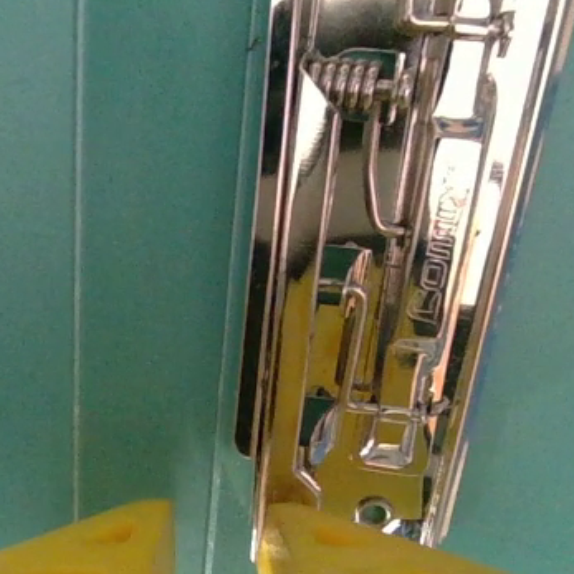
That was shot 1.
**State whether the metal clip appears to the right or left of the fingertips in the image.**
Right.

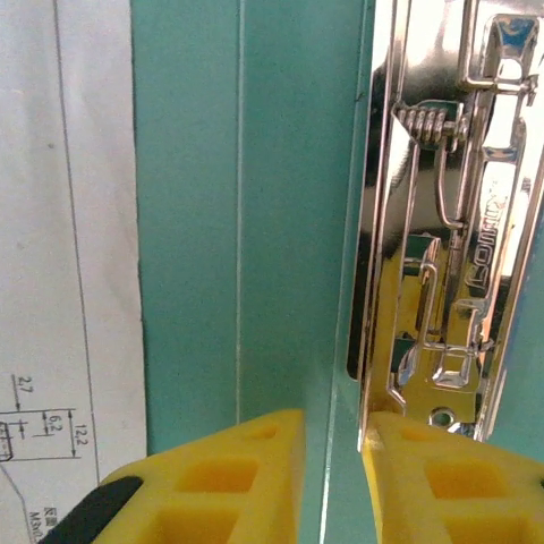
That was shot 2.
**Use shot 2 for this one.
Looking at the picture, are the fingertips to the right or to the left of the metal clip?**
Left.

